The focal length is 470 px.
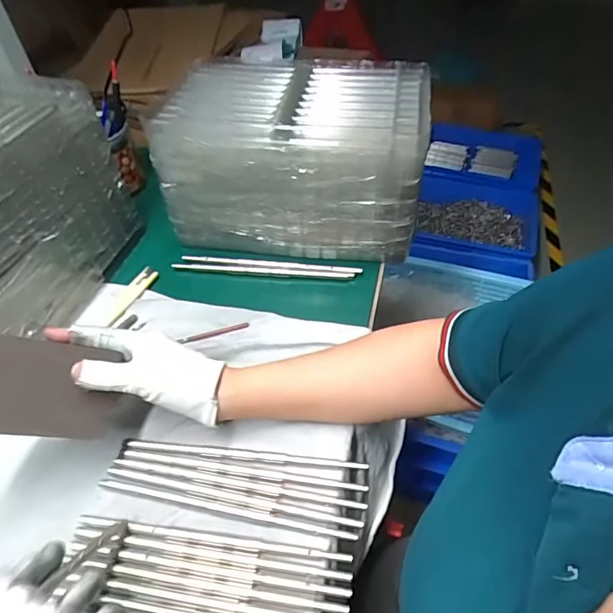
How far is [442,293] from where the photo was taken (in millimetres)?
893

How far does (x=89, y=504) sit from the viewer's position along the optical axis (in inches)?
14.88

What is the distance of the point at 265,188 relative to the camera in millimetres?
478

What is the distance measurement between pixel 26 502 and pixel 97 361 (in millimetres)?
136

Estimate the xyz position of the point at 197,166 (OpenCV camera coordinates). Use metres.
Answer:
(-0.110, -0.141, 0.471)

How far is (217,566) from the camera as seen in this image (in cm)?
34.4

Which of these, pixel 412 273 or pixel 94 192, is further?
pixel 412 273

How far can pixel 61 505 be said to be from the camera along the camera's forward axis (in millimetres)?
378

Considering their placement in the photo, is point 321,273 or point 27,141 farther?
point 321,273

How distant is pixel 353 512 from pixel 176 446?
0.160 m

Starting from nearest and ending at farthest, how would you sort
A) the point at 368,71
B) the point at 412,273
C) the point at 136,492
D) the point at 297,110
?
the point at 136,492 → the point at 297,110 → the point at 368,71 → the point at 412,273

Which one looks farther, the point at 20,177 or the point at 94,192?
the point at 94,192

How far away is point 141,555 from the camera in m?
0.350

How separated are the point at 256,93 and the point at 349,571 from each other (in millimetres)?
440

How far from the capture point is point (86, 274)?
0.513m

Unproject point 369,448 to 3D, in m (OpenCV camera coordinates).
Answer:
(0.060, 0.135, 0.444)

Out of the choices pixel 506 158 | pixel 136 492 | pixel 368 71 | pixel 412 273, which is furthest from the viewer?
pixel 506 158

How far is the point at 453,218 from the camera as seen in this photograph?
4.754 ft

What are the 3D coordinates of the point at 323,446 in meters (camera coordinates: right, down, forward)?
(0.015, 0.120, 0.401)

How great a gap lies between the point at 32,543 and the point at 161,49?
2.623 ft

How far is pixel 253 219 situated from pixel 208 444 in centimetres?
24.3

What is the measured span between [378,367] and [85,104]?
1.210 feet

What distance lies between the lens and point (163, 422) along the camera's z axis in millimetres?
422
